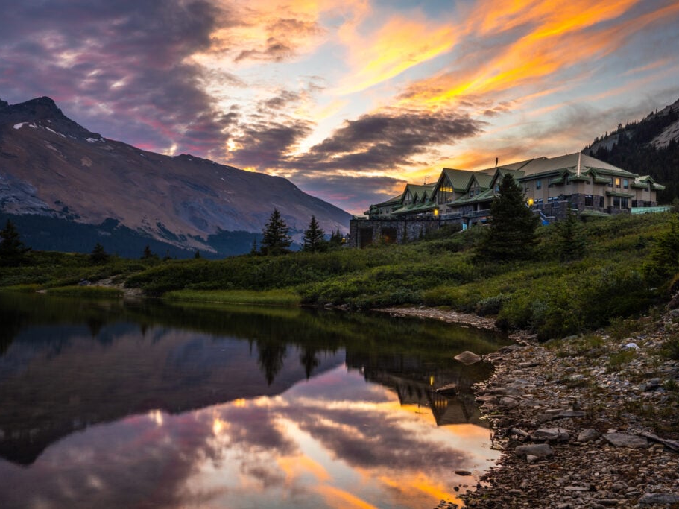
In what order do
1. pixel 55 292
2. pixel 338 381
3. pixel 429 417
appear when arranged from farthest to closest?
1. pixel 55 292
2. pixel 338 381
3. pixel 429 417

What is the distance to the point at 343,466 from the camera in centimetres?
944

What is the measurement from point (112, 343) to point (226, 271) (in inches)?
1460

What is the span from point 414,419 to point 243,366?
874 cm

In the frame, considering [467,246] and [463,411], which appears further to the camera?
[467,246]

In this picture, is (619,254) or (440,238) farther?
(440,238)

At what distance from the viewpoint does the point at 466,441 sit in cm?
1070

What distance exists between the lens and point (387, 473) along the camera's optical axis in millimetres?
9174

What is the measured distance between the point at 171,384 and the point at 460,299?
89.2ft

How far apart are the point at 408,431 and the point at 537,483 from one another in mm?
3892

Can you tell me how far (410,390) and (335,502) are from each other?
7859mm

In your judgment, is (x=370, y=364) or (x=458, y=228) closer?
(x=370, y=364)

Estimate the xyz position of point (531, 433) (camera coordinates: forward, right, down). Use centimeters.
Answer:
(1062, 416, 387)

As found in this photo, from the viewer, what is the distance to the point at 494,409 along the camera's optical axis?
1283 centimetres

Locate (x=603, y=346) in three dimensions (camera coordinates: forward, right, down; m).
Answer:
(16.54, 8.89, 3.12)

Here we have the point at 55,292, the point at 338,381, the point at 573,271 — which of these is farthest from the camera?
the point at 55,292

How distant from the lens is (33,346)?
21.5 meters

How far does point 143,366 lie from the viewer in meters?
18.6

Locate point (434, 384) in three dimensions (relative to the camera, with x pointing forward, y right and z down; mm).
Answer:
(16185, 3117, 4269)

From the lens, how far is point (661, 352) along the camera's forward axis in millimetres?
13210

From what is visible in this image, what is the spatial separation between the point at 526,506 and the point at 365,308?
3790 cm

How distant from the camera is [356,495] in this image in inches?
323

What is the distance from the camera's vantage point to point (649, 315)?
18233 millimetres
